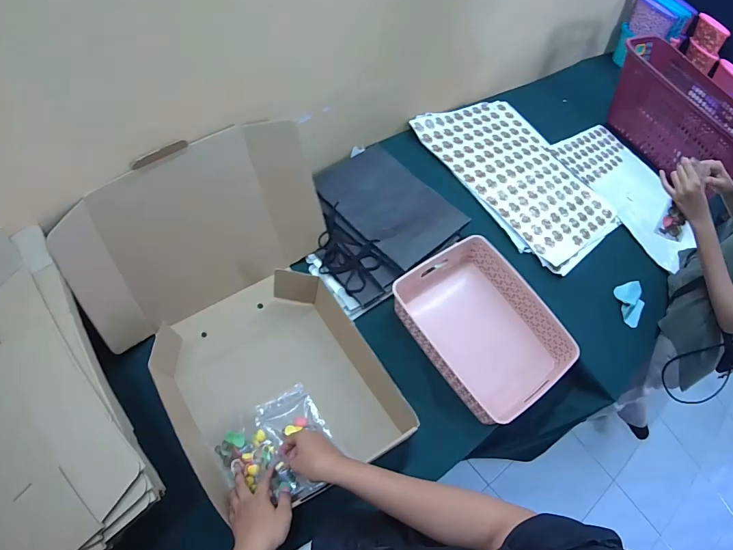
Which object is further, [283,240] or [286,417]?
[283,240]

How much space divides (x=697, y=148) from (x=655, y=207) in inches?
10.36

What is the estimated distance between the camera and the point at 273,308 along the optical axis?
0.77m

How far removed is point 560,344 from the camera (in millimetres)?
739

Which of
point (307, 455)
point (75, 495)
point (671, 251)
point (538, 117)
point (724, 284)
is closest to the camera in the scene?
point (75, 495)

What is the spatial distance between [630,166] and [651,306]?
545mm

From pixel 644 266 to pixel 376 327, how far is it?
700 mm

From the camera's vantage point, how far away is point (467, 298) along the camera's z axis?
842mm

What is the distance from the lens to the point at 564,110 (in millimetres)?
1235

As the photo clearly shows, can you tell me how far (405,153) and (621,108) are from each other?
2.691 feet

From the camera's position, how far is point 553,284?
829 mm

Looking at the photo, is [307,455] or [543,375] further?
[543,375]

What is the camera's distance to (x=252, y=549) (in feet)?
1.36

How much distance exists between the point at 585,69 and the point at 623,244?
3.171 ft

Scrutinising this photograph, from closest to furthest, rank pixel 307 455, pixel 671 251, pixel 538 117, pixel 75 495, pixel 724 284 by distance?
pixel 75 495 → pixel 307 455 → pixel 724 284 → pixel 671 251 → pixel 538 117

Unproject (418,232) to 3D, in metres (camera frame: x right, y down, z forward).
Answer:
(0.104, -0.085, 0.834)

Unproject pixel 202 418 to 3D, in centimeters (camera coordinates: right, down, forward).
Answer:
(-29.7, 26.6, 69.4)

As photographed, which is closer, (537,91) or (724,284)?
(724,284)

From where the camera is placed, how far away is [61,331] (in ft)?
1.53

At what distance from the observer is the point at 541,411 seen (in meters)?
0.72

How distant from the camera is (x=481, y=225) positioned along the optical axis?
88.4 centimetres

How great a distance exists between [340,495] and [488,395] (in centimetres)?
32.6

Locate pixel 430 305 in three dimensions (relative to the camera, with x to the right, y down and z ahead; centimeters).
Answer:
(12.8, 6.1, 82.8)
